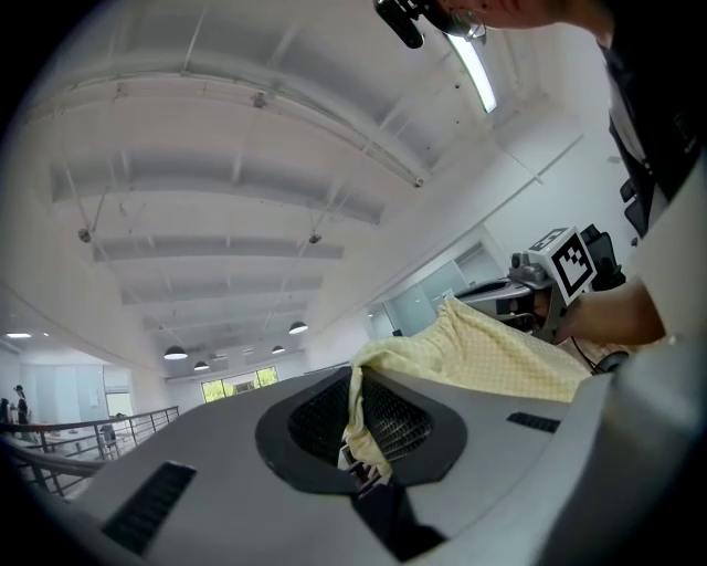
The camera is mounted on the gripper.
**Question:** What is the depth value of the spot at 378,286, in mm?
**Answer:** The camera is 3869 mm from the spot at 378,286.

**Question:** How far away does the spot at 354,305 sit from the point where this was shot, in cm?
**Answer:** Depth: 448.5 cm.

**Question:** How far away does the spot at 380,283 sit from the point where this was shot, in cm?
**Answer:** The depth is 382.4 cm.

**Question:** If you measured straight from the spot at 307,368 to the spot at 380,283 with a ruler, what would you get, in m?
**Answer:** The distance is about 4.929 m.

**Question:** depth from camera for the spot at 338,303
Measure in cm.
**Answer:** Somewhere near 494.9 cm.

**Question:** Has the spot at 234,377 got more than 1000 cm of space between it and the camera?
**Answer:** No.

